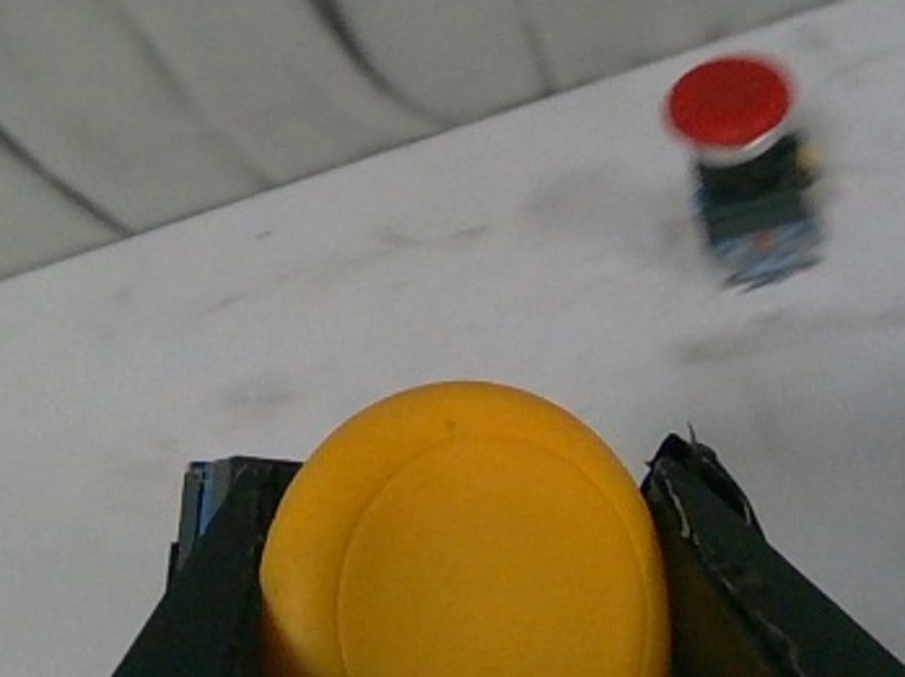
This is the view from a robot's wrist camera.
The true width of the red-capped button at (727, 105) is 3.6 centimetres.
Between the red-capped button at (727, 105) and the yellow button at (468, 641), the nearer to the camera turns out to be the yellow button.
